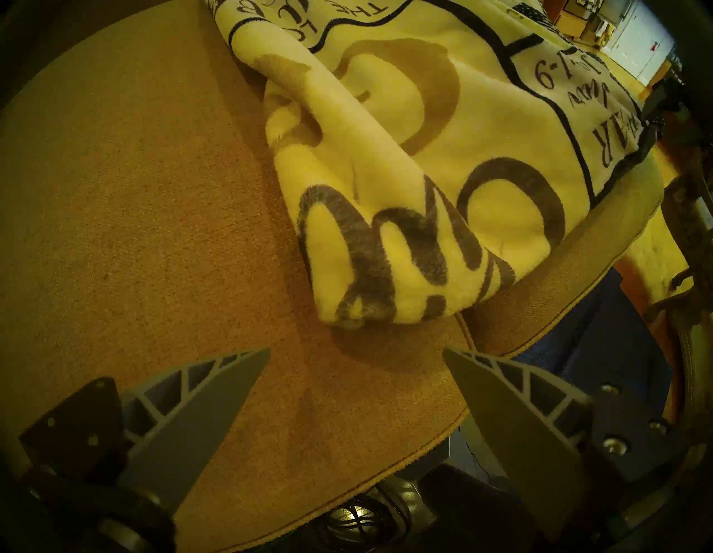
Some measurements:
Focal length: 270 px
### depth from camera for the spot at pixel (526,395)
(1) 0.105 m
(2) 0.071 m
(2)

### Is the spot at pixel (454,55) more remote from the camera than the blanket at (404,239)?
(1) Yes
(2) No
(1)

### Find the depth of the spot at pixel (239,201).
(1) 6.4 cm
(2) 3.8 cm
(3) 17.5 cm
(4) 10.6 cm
(3)

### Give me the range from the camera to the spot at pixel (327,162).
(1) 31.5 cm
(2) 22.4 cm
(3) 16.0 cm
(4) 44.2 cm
(3)

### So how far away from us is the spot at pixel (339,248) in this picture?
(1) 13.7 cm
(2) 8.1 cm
(1)

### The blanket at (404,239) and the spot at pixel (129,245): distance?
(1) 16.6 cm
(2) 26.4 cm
(1)

